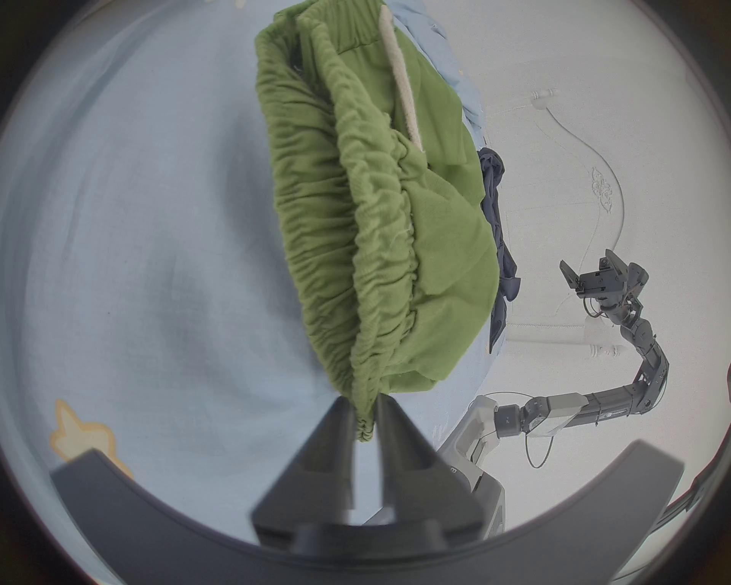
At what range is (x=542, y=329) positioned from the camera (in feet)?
2.19

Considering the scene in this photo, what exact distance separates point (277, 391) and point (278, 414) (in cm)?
1.1

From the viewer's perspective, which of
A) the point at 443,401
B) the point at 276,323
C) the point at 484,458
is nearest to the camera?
the point at 276,323

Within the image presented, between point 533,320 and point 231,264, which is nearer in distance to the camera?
point 231,264

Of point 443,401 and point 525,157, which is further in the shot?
point 525,157

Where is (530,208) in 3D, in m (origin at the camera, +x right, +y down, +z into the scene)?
(0.773, -0.395, 0.708)

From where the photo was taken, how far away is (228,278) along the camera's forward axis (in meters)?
0.06

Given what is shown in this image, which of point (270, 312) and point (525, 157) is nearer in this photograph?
point (270, 312)

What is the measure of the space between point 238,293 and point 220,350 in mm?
22

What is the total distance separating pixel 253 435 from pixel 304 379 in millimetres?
34

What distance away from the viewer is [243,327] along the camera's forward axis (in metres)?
0.07

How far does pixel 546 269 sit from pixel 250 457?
1.05 m

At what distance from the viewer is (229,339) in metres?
0.06

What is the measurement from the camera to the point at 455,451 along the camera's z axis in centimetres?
25.8

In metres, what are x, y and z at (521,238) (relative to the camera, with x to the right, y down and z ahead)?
(0.720, -0.252, 0.744)

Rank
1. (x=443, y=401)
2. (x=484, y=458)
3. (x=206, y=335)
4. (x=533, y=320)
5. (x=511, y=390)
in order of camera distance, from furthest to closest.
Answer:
(x=533, y=320)
(x=511, y=390)
(x=484, y=458)
(x=443, y=401)
(x=206, y=335)

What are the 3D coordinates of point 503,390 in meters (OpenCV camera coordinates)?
(0.487, 0.344, 0.563)

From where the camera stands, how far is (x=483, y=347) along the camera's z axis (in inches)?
16.89

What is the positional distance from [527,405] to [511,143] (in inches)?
48.01

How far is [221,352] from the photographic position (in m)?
0.06

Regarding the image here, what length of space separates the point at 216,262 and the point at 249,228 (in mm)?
19

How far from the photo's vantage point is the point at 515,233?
0.77 metres

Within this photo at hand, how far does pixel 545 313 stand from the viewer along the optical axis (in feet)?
2.18
